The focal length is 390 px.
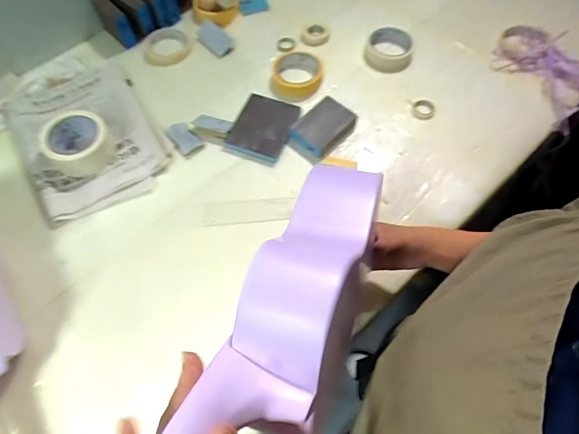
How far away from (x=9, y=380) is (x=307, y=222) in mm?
450

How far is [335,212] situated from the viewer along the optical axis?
363 mm

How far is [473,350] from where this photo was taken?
221mm

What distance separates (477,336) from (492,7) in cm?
73.0

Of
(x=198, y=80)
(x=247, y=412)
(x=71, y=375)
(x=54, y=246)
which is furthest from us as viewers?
(x=198, y=80)

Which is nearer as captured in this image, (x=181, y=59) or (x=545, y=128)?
(x=545, y=128)

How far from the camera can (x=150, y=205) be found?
2.003 feet

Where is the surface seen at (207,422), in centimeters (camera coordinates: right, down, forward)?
(-4.6, 11.5, 21.7)

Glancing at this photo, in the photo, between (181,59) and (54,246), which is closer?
(54,246)

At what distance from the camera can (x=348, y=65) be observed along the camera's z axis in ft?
2.23

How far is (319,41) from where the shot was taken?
707 mm

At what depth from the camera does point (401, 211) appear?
23.67 inches

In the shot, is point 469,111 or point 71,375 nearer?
point 71,375

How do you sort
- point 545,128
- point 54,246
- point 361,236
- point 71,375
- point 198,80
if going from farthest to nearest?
1. point 198,80
2. point 545,128
3. point 54,246
4. point 71,375
5. point 361,236

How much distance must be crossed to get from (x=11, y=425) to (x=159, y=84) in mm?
629

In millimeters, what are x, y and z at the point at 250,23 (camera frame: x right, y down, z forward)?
(-70, -350, 701)

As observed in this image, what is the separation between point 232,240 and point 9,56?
1.998ft

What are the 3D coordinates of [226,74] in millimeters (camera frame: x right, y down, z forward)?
(-119, -271, 737)

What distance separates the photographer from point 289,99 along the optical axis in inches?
27.09

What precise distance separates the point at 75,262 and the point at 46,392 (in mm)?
173

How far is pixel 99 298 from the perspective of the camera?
559mm

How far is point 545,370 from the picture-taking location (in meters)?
0.18

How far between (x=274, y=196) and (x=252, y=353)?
385 millimetres
